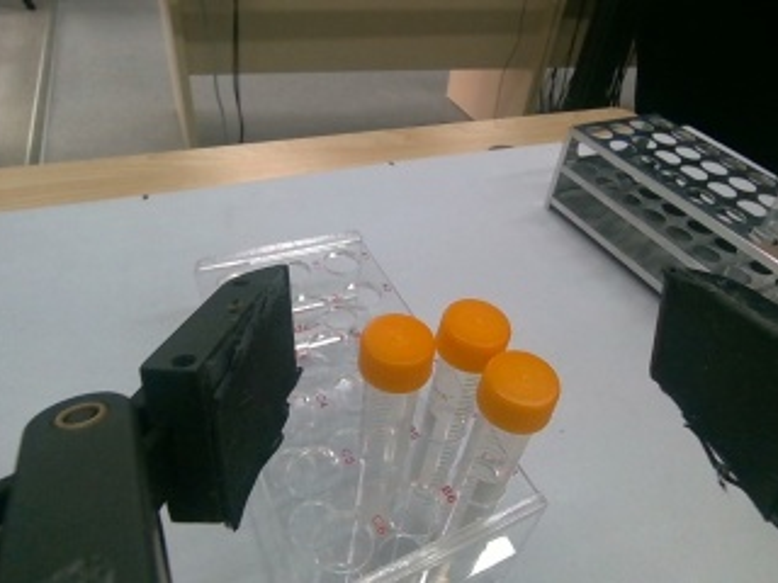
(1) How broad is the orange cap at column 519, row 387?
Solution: Probably around 0.020 m.
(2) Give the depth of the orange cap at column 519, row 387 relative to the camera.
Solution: Roughly 0.137 m from the viewpoint.
